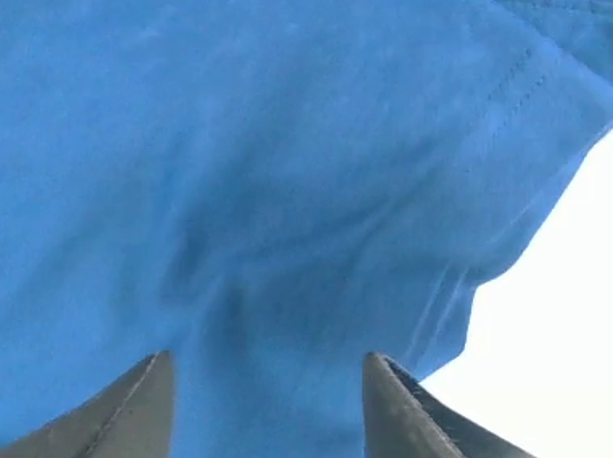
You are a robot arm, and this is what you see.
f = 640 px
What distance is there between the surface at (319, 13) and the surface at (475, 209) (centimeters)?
6.4
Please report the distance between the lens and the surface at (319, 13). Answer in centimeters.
15.6
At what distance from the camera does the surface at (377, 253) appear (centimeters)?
17.5
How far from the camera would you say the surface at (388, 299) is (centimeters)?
17.9
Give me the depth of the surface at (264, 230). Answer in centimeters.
17.4
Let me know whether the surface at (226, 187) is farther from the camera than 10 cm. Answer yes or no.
Yes
